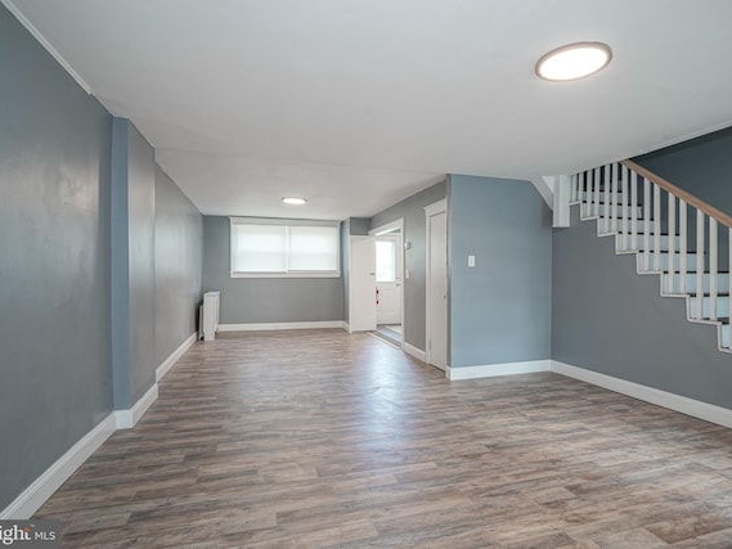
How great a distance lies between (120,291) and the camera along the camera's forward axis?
2.91 meters

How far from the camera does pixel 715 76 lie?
6.82 ft

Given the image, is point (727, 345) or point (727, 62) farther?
point (727, 345)

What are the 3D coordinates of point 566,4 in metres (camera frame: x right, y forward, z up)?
(0.84, 1.55, 1.12)

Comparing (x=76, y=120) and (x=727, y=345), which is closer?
(x=76, y=120)

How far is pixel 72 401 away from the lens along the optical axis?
2.33m

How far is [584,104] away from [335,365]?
387cm

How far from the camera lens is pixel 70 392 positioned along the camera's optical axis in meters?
2.30

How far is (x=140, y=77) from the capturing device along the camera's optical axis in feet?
7.55

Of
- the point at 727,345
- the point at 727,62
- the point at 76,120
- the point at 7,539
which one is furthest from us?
the point at 727,345

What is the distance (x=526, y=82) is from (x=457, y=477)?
2330mm

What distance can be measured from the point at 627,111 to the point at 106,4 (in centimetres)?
302

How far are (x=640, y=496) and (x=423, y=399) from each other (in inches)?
74.0

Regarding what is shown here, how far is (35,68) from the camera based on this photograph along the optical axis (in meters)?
1.95

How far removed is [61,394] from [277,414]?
59.9 inches

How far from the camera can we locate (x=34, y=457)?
76.5 inches

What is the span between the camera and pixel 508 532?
1.71 metres

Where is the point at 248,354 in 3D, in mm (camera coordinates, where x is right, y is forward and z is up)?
(-1712, 5744, -1175)

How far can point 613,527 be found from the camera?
173cm

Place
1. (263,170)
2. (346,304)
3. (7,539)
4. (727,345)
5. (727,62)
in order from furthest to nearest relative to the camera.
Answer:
(346,304), (263,170), (727,345), (727,62), (7,539)

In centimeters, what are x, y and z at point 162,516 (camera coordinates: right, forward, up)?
(-97, 190, -117)

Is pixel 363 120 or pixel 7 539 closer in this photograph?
pixel 7 539

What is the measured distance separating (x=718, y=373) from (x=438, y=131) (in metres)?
2.91
